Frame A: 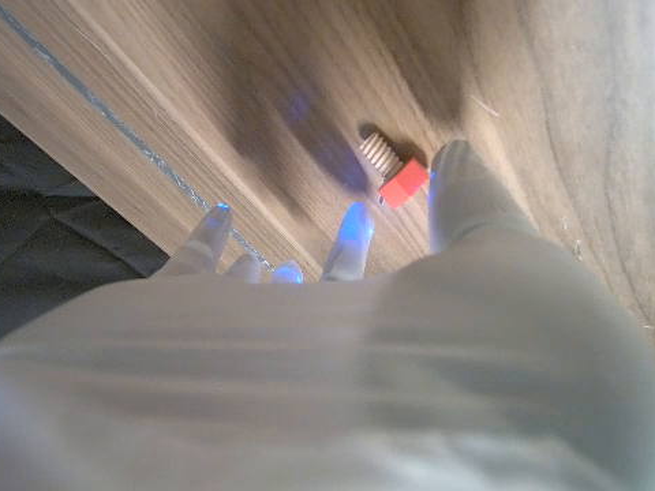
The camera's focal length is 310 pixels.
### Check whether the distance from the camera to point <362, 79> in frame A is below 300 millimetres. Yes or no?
Yes.

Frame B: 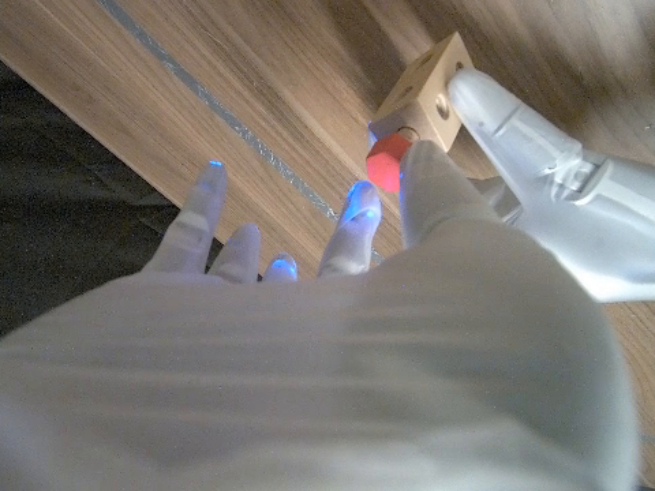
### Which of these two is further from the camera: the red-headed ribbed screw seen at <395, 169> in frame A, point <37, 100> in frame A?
It's point <37, 100> in frame A.

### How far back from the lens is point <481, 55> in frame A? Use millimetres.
It's roughly 123 millimetres from the lens.

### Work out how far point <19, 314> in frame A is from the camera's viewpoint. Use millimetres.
Looks like 375 millimetres.

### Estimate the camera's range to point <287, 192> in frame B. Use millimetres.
About 428 millimetres from the camera.

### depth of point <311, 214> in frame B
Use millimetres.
Point <311, 214> in frame B sits about 443 millimetres away.

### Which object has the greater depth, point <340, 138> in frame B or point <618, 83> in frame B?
Probably point <340, 138> in frame B.

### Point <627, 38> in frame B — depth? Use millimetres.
Approximately 230 millimetres.

